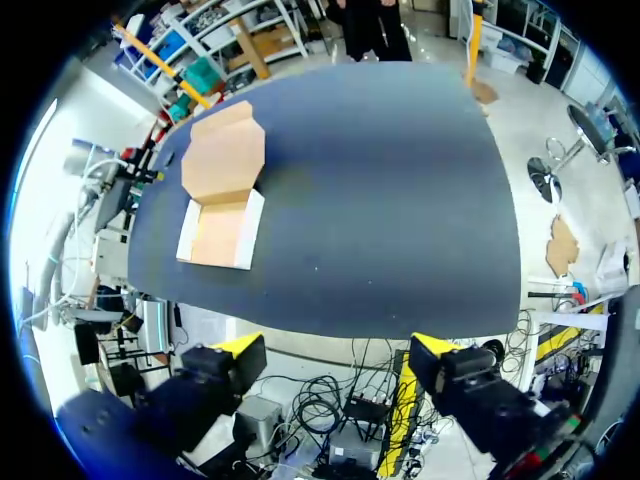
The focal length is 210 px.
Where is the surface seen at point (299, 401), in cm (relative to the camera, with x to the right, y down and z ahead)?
(-18.5, 76.3, 90.4)

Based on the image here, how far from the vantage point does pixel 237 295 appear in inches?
14.26

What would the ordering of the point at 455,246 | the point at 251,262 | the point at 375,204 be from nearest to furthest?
the point at 455,246
the point at 375,204
the point at 251,262

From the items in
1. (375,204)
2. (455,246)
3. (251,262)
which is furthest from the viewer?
(251,262)

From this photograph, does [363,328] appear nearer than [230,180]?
Yes

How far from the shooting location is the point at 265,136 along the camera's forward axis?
424 mm

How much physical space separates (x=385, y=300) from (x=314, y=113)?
42.7 cm

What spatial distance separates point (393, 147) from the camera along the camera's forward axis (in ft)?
1.112

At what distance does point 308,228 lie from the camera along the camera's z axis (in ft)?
1.143

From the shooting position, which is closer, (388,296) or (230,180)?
(388,296)

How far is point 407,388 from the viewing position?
0.858 metres

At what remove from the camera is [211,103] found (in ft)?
5.442

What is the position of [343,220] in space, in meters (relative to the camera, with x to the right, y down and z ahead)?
(0.014, -0.058, 0.336)

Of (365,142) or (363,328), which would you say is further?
(365,142)

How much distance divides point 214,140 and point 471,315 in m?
0.565

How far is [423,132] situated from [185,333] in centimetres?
194.2

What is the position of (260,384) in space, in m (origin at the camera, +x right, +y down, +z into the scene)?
(-0.427, 0.737, 0.993)

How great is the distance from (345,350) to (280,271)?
794 millimetres

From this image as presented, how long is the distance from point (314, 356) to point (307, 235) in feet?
2.879

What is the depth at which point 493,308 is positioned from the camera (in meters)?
0.253

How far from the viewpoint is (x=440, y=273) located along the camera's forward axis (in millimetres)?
285

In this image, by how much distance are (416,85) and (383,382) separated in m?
1.145

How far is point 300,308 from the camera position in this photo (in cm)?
32.8
